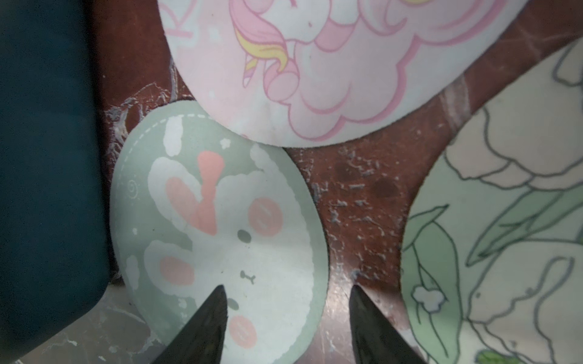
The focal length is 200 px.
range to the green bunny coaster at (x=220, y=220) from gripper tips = 0.060 m.
